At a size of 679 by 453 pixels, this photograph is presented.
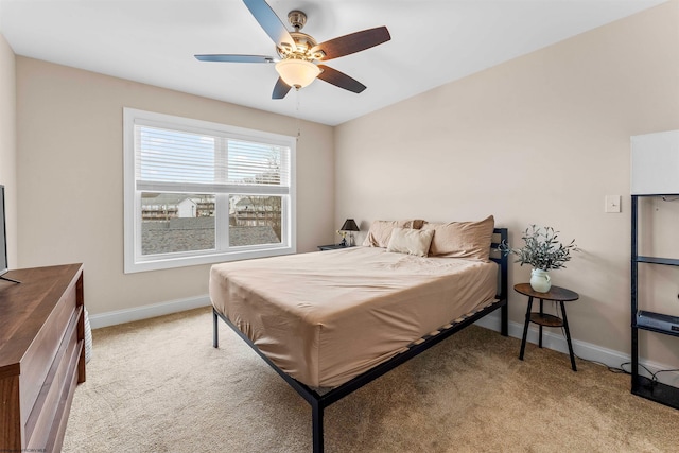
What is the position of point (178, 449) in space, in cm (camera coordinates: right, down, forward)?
(-82, 114, 145)

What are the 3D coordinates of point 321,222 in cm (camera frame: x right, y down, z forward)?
(-29, -7, 473)

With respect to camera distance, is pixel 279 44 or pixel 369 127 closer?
pixel 279 44

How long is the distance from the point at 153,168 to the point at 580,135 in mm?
4247

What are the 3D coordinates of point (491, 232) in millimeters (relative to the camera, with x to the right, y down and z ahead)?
(1447, 60, 2686)

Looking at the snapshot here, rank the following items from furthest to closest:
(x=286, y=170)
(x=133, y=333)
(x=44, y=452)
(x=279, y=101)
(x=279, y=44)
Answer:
(x=286, y=170) > (x=279, y=101) > (x=133, y=333) > (x=279, y=44) > (x=44, y=452)

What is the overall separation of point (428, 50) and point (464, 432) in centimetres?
285

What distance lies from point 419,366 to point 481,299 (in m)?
0.77

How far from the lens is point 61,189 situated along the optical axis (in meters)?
2.75

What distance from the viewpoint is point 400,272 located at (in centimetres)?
222

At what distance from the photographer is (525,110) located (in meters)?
2.61

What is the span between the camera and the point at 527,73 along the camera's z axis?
2584 mm

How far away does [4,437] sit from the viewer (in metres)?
0.74

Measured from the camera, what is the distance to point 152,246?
3.35m

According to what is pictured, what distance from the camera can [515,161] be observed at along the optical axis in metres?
2.69

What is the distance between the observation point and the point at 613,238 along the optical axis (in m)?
2.17

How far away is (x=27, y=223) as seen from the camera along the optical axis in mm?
2607

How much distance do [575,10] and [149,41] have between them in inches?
130

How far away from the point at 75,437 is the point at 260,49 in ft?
9.59

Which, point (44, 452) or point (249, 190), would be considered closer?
point (44, 452)

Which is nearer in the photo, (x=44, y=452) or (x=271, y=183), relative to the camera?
(x=44, y=452)

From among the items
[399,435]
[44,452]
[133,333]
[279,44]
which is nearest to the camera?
[44,452]

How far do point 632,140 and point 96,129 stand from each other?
456 centimetres
